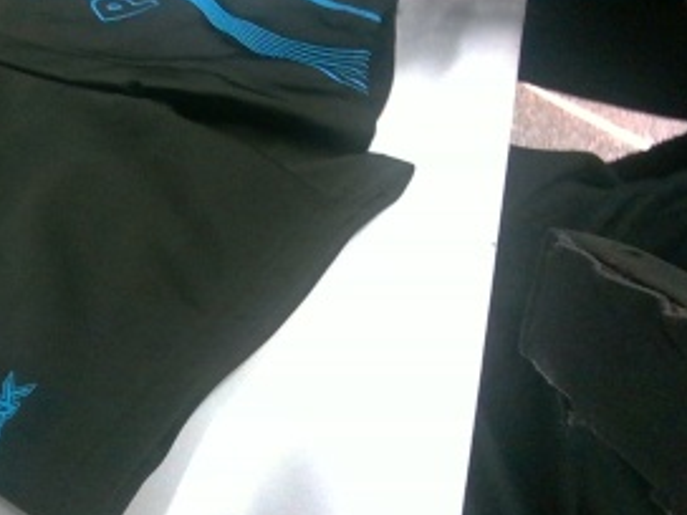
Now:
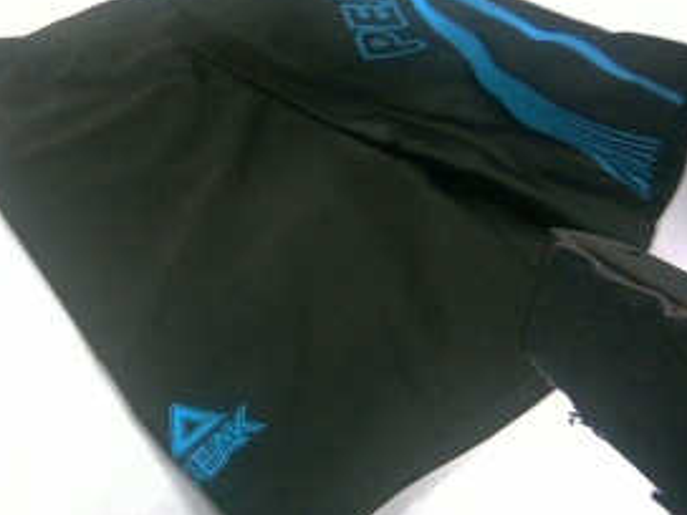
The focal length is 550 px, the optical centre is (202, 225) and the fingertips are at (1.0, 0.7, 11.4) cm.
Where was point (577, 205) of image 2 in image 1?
[311, 107]
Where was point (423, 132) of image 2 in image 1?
[163, 72]
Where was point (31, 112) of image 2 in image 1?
out of view
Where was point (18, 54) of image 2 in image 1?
out of view
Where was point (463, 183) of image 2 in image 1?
[208, 109]
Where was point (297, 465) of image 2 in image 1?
[80, 415]
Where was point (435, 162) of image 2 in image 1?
[179, 95]
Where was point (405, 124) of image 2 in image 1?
[144, 68]
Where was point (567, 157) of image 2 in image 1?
[296, 72]
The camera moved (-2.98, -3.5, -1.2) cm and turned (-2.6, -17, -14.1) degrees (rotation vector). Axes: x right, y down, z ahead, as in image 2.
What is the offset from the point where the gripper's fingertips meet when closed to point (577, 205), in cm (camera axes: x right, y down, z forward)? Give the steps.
In image 1: (311, 107)
Lens distortion: small
Without the rotation = (311, 107) rotated by (2.6, 17, 14.1) degrees = (532, 121)
Shift in y = 121 - 205 = -84 px
Pixels from centre = 121 - 225 = -104 px
Depth = (focal length * move down - pixels from centre * move ahead) / shift = (550 * (-3.5) - (-104) * (-1.2)) / (-84) = (-1925 - 124.8) / (-84) = -2049.8 / (-84) = 24.4 cm
Right of the camera = (x - centre x) * depth / focal length = (577 - 202) * 24.4 / 550 = 16.6 cm
Down from the camera = (y - centre y) * depth / focal length = (205 - 225) * 24.4 / 550 = -0.9 cm
From the fingertips = (right, down, depth) - fingertips = (16.6, -0.9, 24.4) - (1.0, 0.7, 11.4) = (15.6, -1.6, 13.0) cm
If I closed now, would that point be between the fingertips? no
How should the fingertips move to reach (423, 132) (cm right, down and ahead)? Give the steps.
In image 1: (163, 72)
Lens distortion: small
Without the rotation = (163, 72) rotated by (2.6, 17, 14.1) degrees = (372, 55)
Shift in y = 55 - 132 = -77 px
Pixels from centre = 55 - 225 = -170 px
Depth = (focal length * move down - pixels from centre * move ahead) / shift = (550 * (-3.5) - (-170) * (-1.2)) / (-77) = (-1925 - 204) / (-77) = -2129 / (-77) = 27.6 cm
Right of the camera = (x - centre x) * depth / focal length = (423 - 202) * 27.6 / 550 = 11.1 cm
Down from the camera = (y - centre y) * depth / focal length = (132 - 225) * 27.6 / 550 = -4.7 cm
From the fingertips = (right, down, depth) - fingertips = (11.1, -4.7, 27.6) - (1.0, 0.7, 11.4) = (10.1, -5.4, 16.2) cm
If I closed now, would that point be between the fingertips? no
